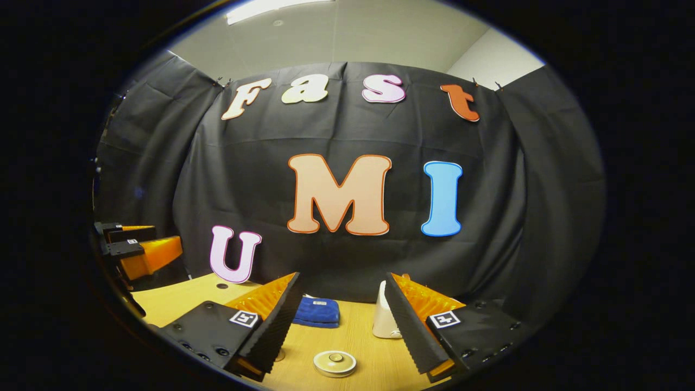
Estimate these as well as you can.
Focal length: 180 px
distance camera the spot at x=448, y=125
[mm] Digits only. -> 626
Determine whether the spot at x=391, y=260 is located at a distance greater than 1000 millimetres from the camera. -> No
If I'm looking through this camera, how far away is the spot at x=222, y=255 in mm? Digits only. -> 603
The spot at x=464, y=100 and the spot at x=392, y=106: distance in mm? Digits only. -> 459
depth from camera for the spot at x=392, y=106
[mm] Digits only. -> 670
If I'm looking through this camera, how far away is the spot at x=464, y=100 in mm? Digits only. -> 642
